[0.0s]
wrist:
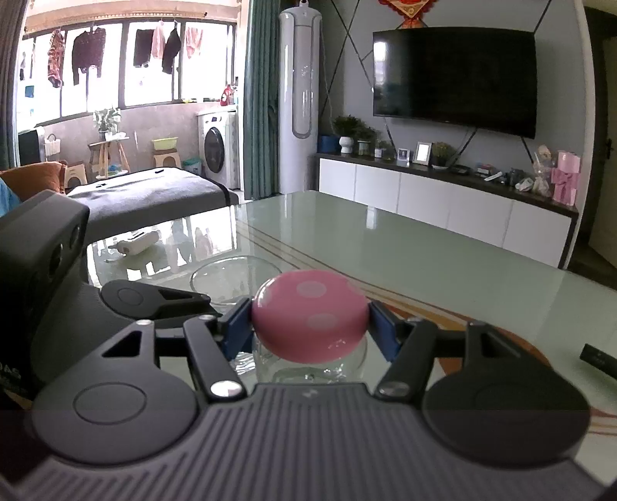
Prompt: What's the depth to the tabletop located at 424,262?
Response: It's 1.6 ft away.

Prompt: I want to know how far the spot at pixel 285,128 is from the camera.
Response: Close to 7.6 ft.

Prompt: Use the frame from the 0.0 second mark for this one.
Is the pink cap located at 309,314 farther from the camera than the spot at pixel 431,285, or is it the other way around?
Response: The spot at pixel 431,285.

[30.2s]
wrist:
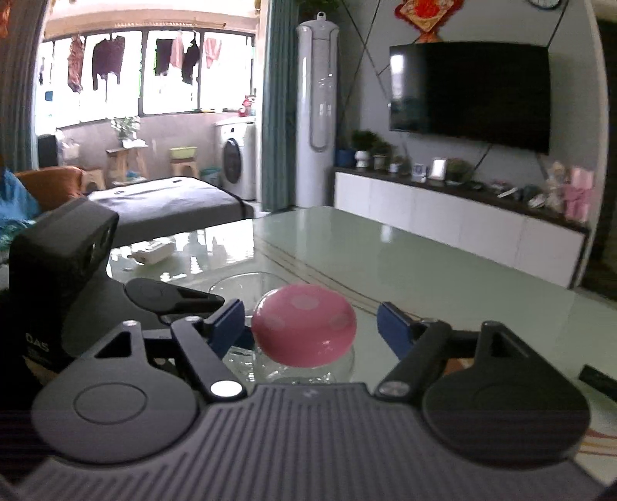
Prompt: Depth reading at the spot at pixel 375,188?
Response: Roughly 6.8 ft.

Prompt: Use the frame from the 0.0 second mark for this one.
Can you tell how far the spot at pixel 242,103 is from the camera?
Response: I'd estimate 7.4 ft.

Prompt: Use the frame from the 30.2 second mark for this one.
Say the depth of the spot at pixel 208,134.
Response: It's 10.4 ft away.

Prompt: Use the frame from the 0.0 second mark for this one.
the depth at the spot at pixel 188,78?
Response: Roughly 9.1 ft from the viewpoint.

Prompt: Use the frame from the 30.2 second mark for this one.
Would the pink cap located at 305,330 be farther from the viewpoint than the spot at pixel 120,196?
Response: No.

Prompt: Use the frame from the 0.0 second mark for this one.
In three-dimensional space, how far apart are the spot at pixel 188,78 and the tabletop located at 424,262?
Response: Around 11.4 ft.

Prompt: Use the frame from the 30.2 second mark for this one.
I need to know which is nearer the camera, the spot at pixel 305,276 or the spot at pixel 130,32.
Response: The spot at pixel 305,276 is closer to the camera.

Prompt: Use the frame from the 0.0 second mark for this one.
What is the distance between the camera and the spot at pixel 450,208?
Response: The spot at pixel 450,208 sits about 5.2 ft away.

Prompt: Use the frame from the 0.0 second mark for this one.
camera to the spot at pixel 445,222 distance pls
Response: Maybe 5.4 ft.

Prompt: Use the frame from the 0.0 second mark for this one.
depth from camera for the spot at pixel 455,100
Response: I'd say 5.1 ft.

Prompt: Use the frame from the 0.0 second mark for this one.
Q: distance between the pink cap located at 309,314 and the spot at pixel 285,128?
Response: It's about 8.0 ft.

